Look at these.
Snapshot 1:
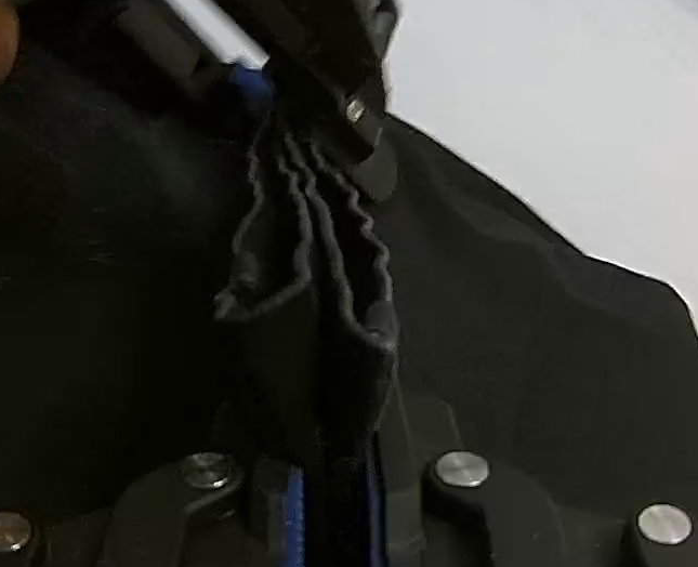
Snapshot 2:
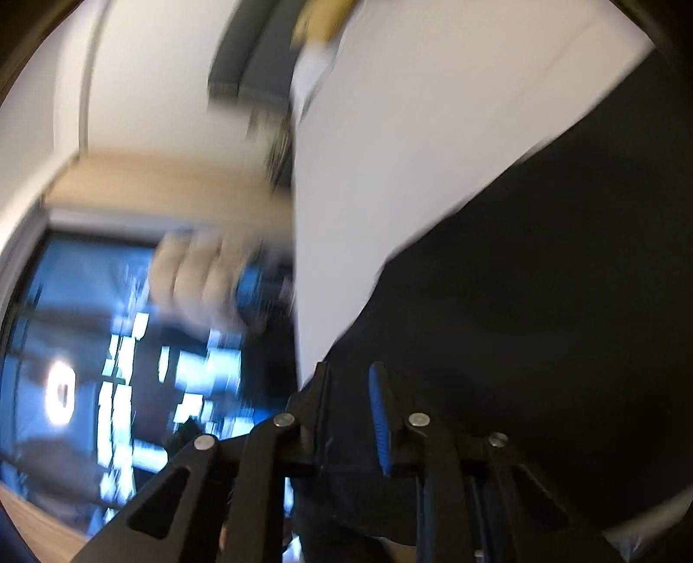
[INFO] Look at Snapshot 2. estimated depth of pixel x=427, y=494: 48 mm
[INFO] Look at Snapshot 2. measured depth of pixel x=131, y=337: 2012 mm
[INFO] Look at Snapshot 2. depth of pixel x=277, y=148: 1687 mm
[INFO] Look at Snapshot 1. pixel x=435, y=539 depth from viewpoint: 77 mm
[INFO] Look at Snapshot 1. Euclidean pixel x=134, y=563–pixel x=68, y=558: 11 mm
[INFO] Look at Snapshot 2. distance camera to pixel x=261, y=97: 1371 mm
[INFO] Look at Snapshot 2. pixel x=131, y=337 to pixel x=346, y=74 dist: 2801 mm
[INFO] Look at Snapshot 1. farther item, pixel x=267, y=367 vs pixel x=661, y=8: pixel x=661, y=8
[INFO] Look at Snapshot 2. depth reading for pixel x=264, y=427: 74 mm
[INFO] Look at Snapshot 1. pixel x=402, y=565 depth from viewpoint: 73 mm
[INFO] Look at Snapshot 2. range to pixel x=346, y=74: 629 mm
